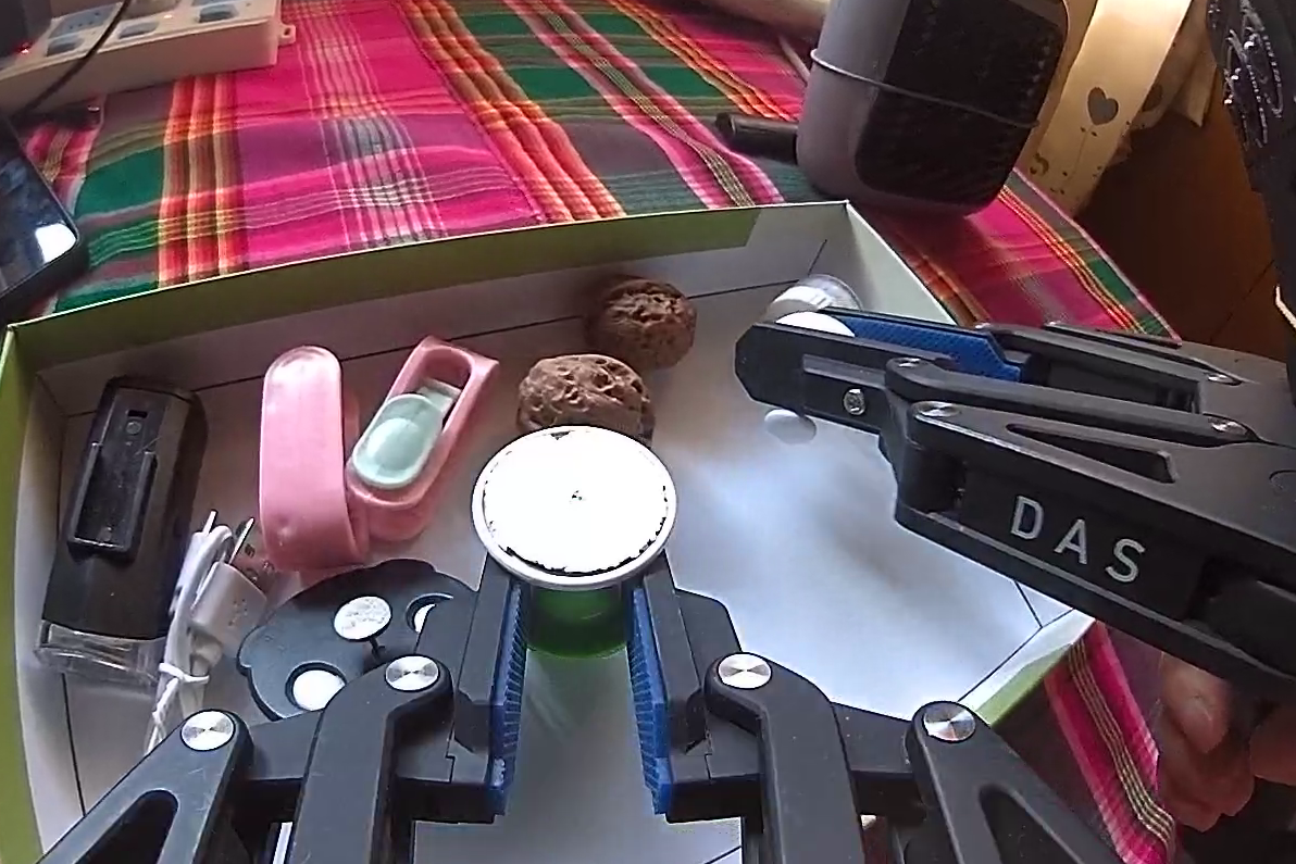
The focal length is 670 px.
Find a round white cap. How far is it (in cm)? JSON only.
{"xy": [574, 504], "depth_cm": 10.8}
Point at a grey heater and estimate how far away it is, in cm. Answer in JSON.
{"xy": [927, 70], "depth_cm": 21.3}
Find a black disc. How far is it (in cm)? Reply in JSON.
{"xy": [346, 640], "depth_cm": 9.7}
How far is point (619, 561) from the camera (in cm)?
10.0
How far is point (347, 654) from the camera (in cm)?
9.5
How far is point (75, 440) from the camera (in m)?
0.133
